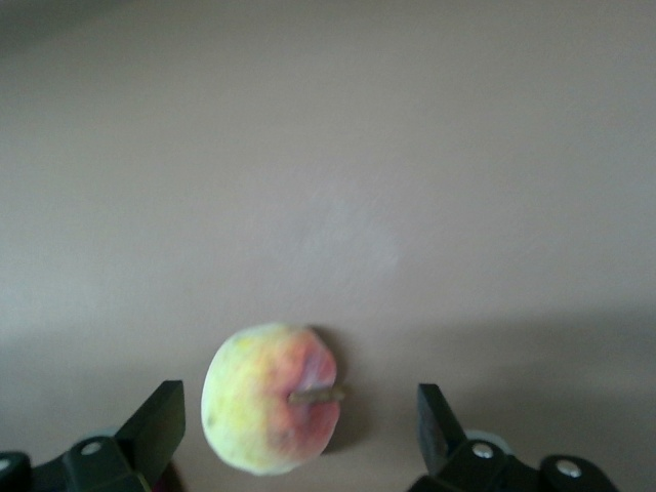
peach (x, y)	270,399
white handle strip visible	no
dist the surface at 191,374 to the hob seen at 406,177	hob not visible
